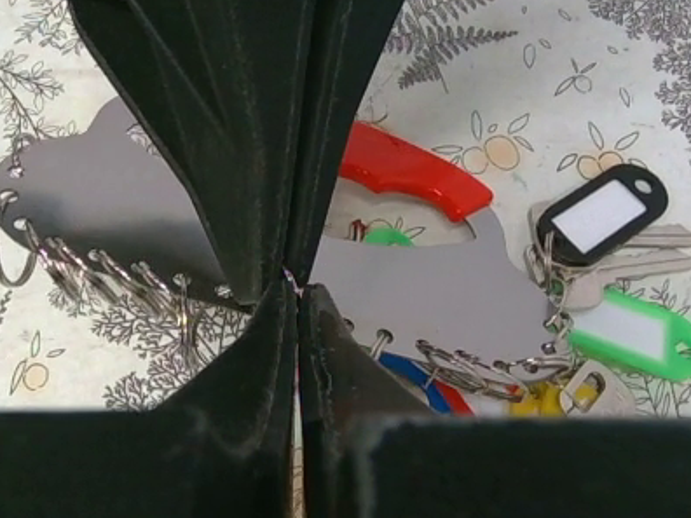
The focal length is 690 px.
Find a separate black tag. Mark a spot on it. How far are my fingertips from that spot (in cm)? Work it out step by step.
Where the fingertips would meet: at (299, 301), depth ~ 14.9 cm
Separate black tag: at (623, 199), depth ~ 21.8 cm
Ahead = object depth - fingertip depth = 21.8 - 14.9 = 6.9 cm
Right of the fingertips ~ 10.4 cm
Down from the fingertips ~ -2.4 cm
Distance = sqrt(ahead**2 + right**2 + down**2) = sqrt(6.9**2 + 10.4**2 + (-2.4)**2) = 12.7 cm
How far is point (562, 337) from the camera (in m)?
0.178
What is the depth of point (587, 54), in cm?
24.1
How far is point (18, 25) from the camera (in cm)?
24.2
